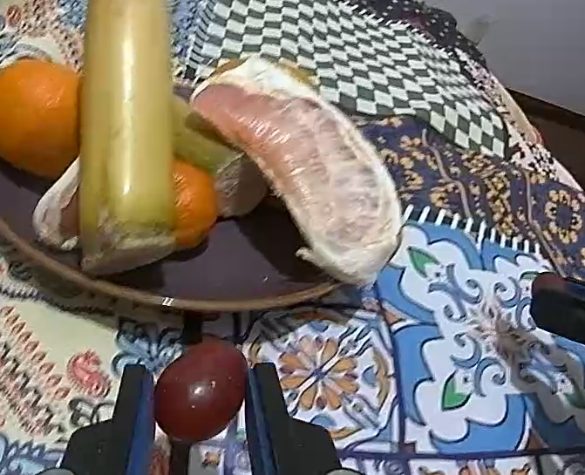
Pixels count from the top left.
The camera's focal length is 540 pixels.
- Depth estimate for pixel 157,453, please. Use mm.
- 161 millimeters.
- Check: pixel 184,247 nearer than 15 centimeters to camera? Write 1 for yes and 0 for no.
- 0
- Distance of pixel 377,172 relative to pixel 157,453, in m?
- 0.139 meters.
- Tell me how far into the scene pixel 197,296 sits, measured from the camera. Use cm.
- 18.2 centimeters.
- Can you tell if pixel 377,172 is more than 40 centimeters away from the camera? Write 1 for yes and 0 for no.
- 0
